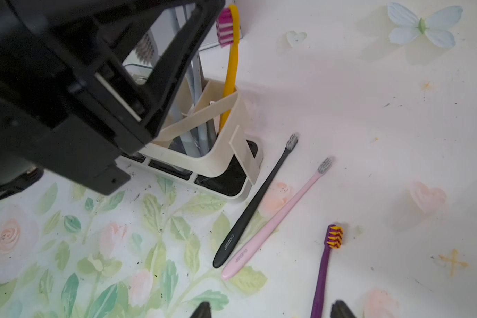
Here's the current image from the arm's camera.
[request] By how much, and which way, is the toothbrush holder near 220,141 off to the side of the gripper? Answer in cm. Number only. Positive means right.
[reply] -4.5
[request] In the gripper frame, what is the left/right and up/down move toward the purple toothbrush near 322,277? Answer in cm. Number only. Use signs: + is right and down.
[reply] [5.5, 11.7]
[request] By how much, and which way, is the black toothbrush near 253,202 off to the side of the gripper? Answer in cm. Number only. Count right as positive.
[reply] -2.3
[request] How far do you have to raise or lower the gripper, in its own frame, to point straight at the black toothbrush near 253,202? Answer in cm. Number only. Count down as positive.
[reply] 6.9
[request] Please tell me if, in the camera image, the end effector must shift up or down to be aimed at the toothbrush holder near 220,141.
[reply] up
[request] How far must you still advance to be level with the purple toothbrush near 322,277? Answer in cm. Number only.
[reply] 12.0
